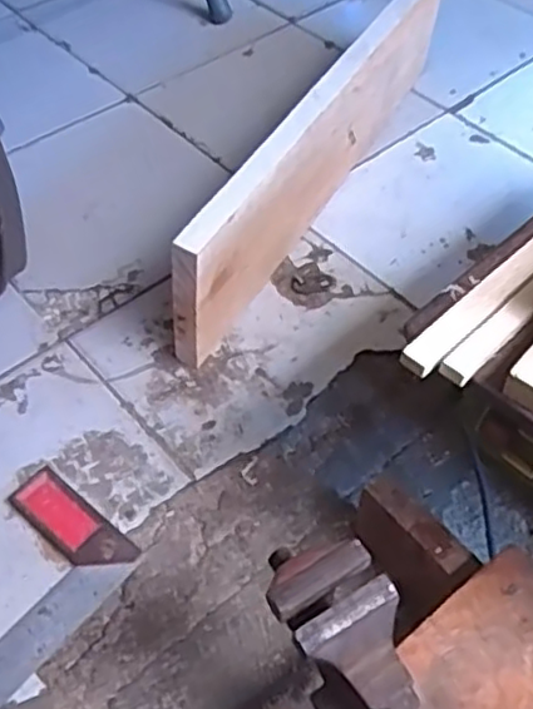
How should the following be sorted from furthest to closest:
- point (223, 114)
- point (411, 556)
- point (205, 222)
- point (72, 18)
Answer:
point (72, 18), point (223, 114), point (205, 222), point (411, 556)

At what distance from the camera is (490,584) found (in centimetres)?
51.7

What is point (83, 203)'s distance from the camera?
2.916 feet

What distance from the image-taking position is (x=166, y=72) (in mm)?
1076

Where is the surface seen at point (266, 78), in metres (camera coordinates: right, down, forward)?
(0.000, -0.397, 1.082)

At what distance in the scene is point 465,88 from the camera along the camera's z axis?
1.05m

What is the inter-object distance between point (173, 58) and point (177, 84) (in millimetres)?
74

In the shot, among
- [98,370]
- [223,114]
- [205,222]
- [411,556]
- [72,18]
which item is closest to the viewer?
[411,556]

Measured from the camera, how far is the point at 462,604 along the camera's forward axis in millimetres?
510

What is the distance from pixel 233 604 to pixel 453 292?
305 mm

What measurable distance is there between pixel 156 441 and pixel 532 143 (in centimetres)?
62.5

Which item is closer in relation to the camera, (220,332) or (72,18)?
(220,332)

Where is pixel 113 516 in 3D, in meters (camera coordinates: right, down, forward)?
(-0.128, 0.135, 0.649)

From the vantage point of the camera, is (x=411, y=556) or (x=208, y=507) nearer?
(x=411, y=556)

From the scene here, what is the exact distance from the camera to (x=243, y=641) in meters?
0.61

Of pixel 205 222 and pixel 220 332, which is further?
pixel 220 332

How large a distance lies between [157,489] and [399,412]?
0.24 metres

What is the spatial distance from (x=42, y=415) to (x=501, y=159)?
2.074ft

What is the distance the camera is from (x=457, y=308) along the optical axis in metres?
0.49

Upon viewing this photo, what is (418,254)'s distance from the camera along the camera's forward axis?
846 mm

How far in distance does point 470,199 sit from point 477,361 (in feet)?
1.60

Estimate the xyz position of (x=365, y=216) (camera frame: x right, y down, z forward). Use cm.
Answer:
(11.3, -16.0, 88.1)

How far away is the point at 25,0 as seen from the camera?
44.16 inches
